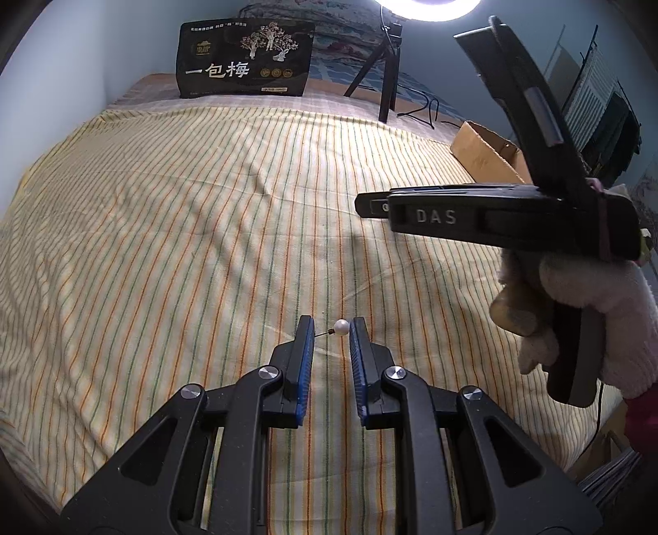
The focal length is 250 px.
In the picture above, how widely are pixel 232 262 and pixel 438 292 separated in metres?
0.148

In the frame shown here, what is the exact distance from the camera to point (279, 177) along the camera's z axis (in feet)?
0.713

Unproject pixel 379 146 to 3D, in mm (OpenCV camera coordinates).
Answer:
(66, -149, 306)

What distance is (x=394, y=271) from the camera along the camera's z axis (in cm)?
17.9

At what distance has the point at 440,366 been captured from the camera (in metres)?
0.141

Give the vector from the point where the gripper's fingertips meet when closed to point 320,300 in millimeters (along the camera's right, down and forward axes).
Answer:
(-5, -10, 24)

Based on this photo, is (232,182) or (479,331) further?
(232,182)

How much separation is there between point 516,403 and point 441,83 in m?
1.927

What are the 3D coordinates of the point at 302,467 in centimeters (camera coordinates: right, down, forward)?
(-1.3, 10.2, 9.3)

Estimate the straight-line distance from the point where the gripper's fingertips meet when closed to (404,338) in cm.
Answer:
5.3

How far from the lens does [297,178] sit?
0.729 feet

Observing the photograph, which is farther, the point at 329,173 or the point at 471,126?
the point at 471,126

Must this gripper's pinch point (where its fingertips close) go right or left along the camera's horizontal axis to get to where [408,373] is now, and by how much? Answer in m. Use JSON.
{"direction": "right", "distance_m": 0.027}

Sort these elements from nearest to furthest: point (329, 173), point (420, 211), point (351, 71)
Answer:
1. point (420, 211)
2. point (329, 173)
3. point (351, 71)

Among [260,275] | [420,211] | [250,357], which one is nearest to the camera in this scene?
[420,211]

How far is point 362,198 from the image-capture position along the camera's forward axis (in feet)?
0.586

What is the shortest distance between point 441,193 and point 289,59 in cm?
41.2

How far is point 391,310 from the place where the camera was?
0.524ft

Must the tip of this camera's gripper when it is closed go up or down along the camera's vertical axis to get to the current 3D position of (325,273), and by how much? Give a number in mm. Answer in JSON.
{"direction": "up", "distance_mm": 26}

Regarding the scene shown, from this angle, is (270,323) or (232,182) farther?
(232,182)

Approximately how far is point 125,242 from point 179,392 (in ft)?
0.461

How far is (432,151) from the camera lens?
34.8 cm

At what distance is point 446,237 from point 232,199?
0.159 meters

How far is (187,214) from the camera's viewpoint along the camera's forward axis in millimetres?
169

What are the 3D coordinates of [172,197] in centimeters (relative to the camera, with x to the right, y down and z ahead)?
(-12.9, -5.1, 17.5)

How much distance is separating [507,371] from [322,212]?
0.647ft

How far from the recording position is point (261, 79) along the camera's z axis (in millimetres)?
345
